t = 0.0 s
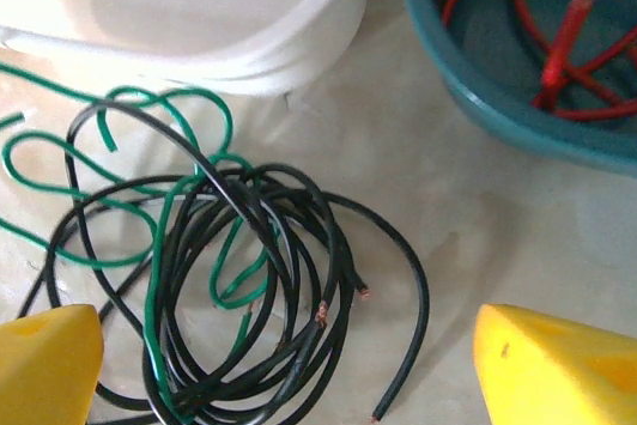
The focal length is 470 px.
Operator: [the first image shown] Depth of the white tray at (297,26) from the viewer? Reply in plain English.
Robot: The z-distance from the camera to the white tray at (297,26) is 117 mm.
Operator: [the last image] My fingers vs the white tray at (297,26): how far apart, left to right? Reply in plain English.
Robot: Measured left/right from the fingertips, the white tray at (297,26) sits 3 mm right.
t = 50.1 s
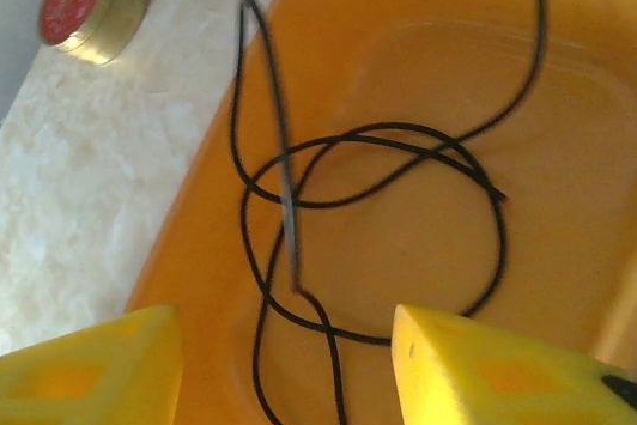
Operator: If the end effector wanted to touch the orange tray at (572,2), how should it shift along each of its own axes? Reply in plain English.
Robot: The TCP reaches the orange tray at (572,2) after a tool-frame translation of 103 mm right, 47 mm up and 105 mm forward.
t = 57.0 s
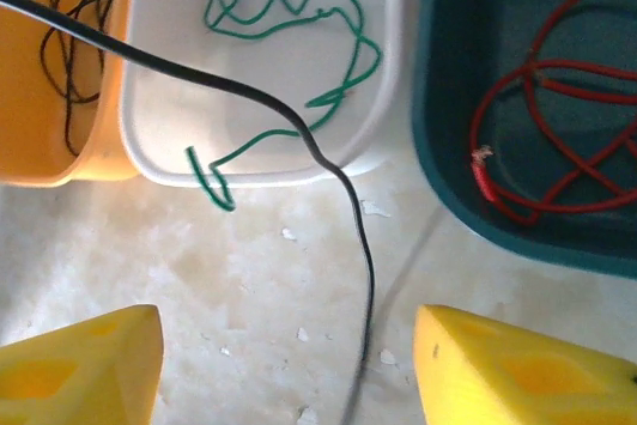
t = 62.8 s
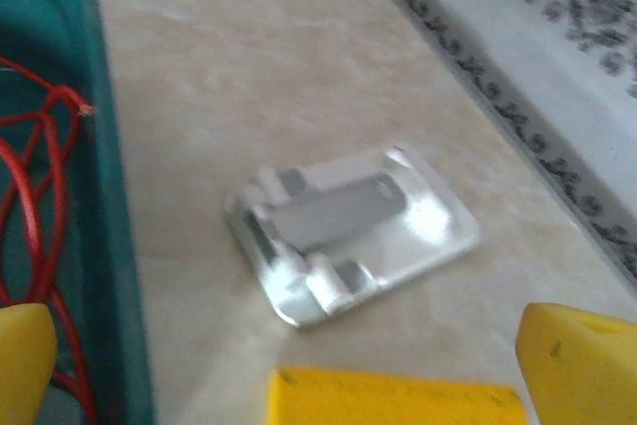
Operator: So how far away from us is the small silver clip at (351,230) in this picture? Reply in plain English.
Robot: The range from the camera to the small silver clip at (351,230) is 197 mm.
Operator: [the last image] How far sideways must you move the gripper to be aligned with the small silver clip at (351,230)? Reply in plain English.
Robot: Seen from the wrist camera, the small silver clip at (351,230) is offset from the fingertips by 27 mm right.
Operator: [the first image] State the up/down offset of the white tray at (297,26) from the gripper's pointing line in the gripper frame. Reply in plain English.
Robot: Aligning the fingers with the white tray at (297,26), as seen in the wrist camera, takes a vertical move of 49 mm up.
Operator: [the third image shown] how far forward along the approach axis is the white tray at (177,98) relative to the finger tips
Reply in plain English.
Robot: The forward offset of the white tray at (177,98) from the gripper's fingertips along the tool axis is 208 mm.
